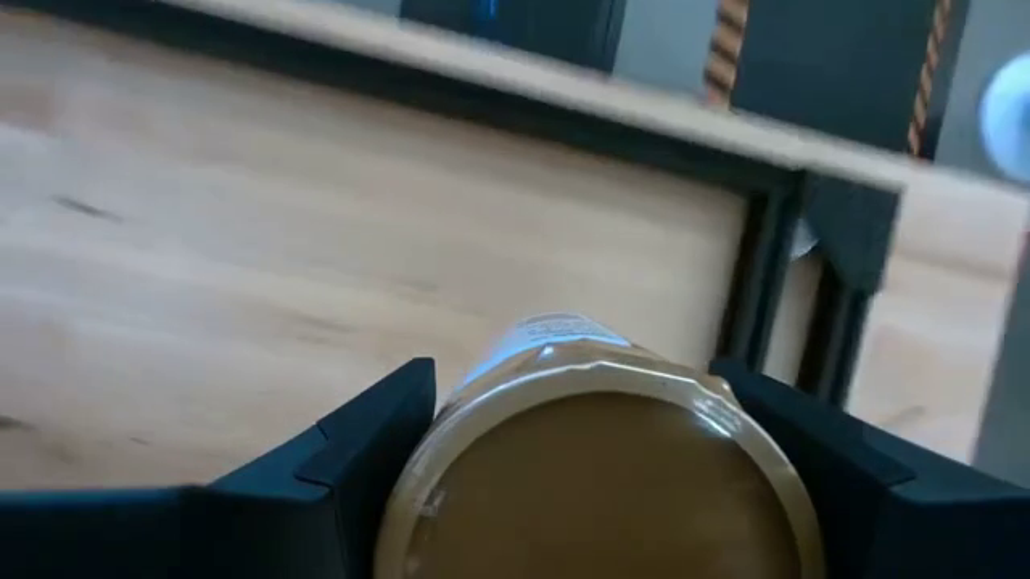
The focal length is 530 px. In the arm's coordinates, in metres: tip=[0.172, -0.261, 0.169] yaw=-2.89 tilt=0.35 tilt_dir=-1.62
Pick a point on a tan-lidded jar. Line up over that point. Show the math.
Tan-lidded jar: pixel (604, 467)
Where the gripper would land: (575, 381)
Error right in the image: about -0.005 m, ignoring height (the point only appears right of the landing spot because of the viewpoint)
Error up in the image: about -0.003 m
Image right, in the arm's axes = (cos(yaw), sin(yaw)) = (cos(-2.89), sin(-2.89)) = (-0.969, -0.249)
Image up, in the arm's axes = (-sin(yaw), cos(yaw)) = (0.249, -0.969)
Move = error right * image right + error up * image up = -0.005 * (-0.969, -0.249) + (-0.003) * (0.249, -0.969) = (0.004, 0.004) m
New position = tip + move = (0.172, -0.261) + (0.004, 0.004) = (0.176, -0.257) m
Distance to move = sqrt(0.004^2 + 0.004^2) = 0.006 m
Lined up before moving (within 0.02 m)? 0.006 < 0.02, so yes
